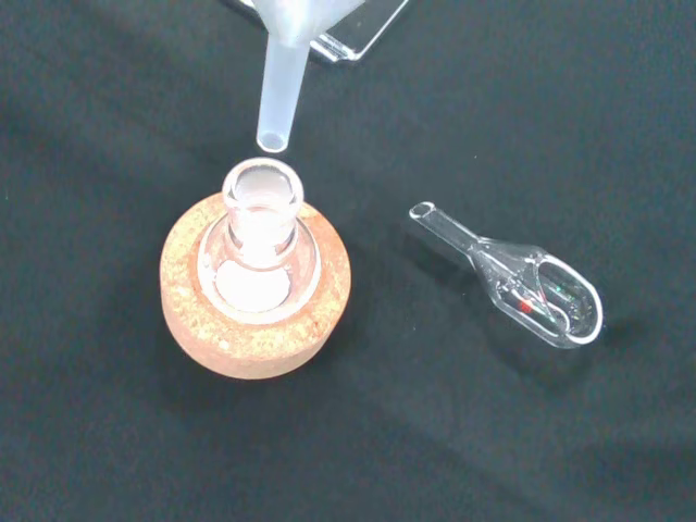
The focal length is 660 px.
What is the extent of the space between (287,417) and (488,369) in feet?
0.324

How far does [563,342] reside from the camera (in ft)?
1.059

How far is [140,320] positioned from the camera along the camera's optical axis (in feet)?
0.929

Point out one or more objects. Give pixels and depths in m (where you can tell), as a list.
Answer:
- small round-bottom flask (259, 244): 0.245 m
- cork ring (253, 330)
- small glass scoop (521, 293)

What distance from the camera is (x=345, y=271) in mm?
284

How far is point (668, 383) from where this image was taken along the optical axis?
0.336m

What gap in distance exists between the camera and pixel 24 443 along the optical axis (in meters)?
0.252

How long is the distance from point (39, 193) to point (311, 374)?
0.144 metres

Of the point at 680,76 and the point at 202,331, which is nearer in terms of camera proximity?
the point at 202,331

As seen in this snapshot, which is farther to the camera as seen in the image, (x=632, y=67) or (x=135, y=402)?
(x=632, y=67)

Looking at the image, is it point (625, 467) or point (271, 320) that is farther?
point (625, 467)

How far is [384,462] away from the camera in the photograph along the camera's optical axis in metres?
0.283

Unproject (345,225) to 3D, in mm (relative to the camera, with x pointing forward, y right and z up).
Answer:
(328, -3, 18)

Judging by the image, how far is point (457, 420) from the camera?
0.300m

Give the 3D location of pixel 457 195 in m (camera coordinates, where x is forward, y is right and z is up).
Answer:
(0.353, 0.056, 0.036)

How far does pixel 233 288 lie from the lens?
26.4cm

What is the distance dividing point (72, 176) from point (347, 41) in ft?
0.551

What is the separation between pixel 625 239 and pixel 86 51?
0.982 ft
